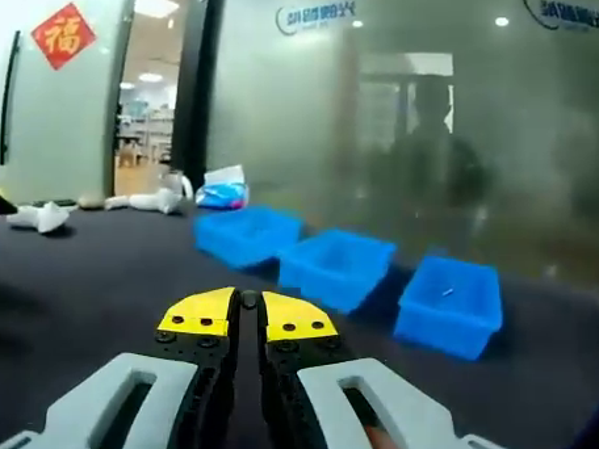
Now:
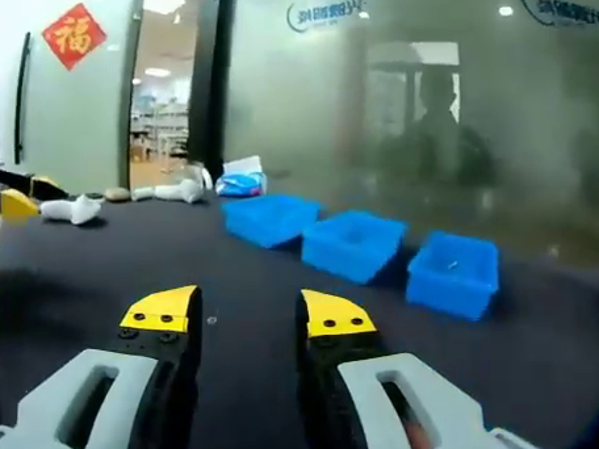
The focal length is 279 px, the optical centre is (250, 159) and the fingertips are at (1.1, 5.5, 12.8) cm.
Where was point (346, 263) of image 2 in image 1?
[328, 289]
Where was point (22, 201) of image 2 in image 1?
out of view
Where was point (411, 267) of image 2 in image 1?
[403, 300]
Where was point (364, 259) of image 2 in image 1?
[348, 286]
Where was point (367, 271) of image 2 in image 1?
[351, 299]
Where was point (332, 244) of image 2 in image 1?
[313, 268]
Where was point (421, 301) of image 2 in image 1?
[412, 336]
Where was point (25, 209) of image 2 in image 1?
out of view
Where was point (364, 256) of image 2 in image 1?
[349, 283]
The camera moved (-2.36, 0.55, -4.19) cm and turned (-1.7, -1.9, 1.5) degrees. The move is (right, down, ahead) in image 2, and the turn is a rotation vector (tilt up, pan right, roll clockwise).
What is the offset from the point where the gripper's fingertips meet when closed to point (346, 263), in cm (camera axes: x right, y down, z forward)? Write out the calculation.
In image 1: (328, 289)
Lens distortion: too large to triangulate
Depth by eye ≈ 34.3 cm
Right of the camera ≈ 12.9 cm
Down from the camera ≈ 14.0 cm
From the fingertips = (right, down, depth) − fingertips = (12.9, 14.0, 34.3) − (1.1, 5.5, 12.8) = (11.8, 8.5, 21.5) cm
Between the fingers? no
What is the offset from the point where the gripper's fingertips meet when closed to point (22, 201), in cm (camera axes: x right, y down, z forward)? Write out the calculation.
In image 1: out of view, so can't triangulate
Depth by eye ≈ 19.7 cm
Right of the camera ≈ -21.6 cm
Down from the camera ≈ 4.0 cm
From the fingertips = (right, down, depth) − fingertips = (-21.6, 4.0, 19.7) − (1.1, 5.5, 12.8) = (-22.7, -1.5, 6.9) cm
Between the fingers? no
